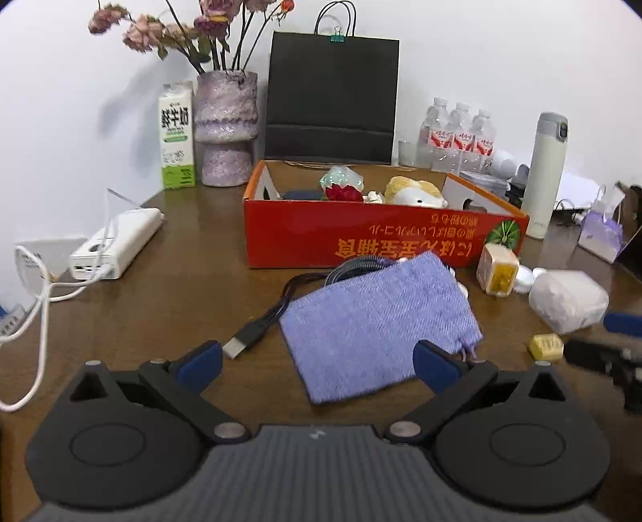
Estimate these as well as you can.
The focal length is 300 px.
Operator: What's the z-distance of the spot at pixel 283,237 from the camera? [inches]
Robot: 10.7 inches
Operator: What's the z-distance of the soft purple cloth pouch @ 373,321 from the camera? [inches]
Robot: 8.3 inches
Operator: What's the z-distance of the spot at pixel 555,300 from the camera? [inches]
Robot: 8.5 inches
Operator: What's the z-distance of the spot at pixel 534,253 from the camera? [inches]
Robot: 14.7 inches
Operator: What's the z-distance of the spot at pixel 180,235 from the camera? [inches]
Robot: 14.1 inches
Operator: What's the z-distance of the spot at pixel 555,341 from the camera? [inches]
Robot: 7.4 inches
